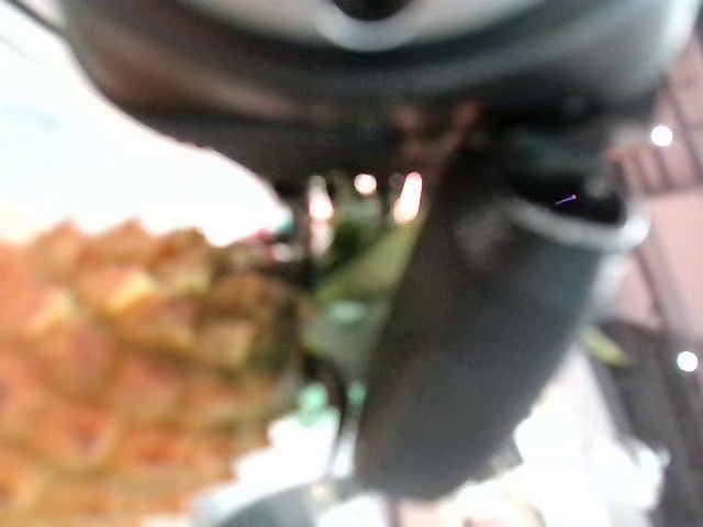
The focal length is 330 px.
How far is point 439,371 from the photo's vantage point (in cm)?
6.0

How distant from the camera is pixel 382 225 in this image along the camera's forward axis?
105 mm

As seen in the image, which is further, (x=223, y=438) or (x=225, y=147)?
(x=223, y=438)

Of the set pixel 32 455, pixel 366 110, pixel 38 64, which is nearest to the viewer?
pixel 366 110

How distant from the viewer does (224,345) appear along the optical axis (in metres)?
0.10

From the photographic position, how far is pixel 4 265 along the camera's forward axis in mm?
91

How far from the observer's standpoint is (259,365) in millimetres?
107

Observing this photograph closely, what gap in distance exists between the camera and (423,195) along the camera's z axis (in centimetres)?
6.8

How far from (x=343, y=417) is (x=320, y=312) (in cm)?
3.4

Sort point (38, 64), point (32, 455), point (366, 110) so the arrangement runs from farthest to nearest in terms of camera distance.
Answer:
point (38, 64), point (32, 455), point (366, 110)

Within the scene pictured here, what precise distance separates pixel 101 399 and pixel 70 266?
0.04m

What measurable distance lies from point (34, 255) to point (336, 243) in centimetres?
8.5

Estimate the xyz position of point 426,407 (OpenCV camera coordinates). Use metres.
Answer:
(0.011, 0.025, 0.065)

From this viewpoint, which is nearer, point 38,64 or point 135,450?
point 135,450

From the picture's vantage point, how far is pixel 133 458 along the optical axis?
0.09 metres

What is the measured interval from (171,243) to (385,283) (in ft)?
0.22

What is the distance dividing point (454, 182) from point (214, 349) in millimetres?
87

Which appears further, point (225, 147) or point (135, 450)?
point (135, 450)

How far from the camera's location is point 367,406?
0.08m

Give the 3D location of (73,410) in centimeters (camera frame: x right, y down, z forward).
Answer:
(-7.9, 3.6, 8.9)

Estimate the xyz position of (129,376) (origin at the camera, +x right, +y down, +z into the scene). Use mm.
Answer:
(-67, 28, 93)

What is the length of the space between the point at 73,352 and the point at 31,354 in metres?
0.01

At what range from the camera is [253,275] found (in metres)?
0.11
